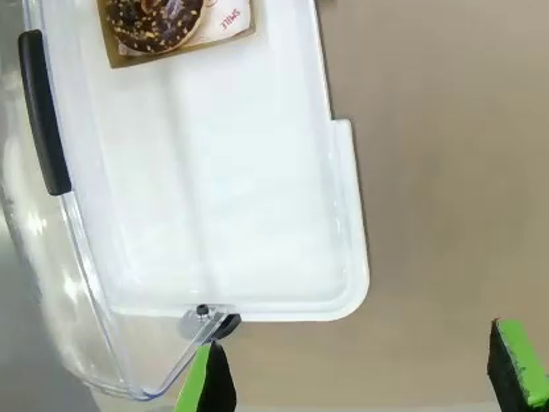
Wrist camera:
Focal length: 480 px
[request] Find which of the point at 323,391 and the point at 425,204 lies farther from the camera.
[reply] The point at 323,391
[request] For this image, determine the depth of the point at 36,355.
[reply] Approx. 188.3 centimeters
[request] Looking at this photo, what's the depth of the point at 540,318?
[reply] Approx. 39.8 centimeters
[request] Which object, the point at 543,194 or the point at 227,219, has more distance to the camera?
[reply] The point at 227,219
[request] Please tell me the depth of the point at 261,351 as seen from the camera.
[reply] Approx. 49.1 centimeters
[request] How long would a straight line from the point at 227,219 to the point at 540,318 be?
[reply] Approx. 31.4 centimeters
